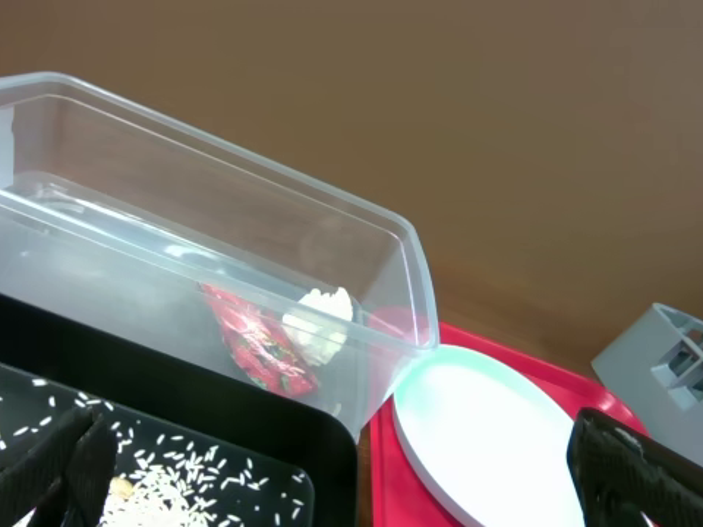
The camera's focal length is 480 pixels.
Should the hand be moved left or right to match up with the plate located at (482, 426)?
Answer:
right
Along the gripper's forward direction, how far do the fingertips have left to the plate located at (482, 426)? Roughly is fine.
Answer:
approx. 21 cm
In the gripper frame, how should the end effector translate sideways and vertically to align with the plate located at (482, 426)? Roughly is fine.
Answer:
11 cm to the right, 21 cm down
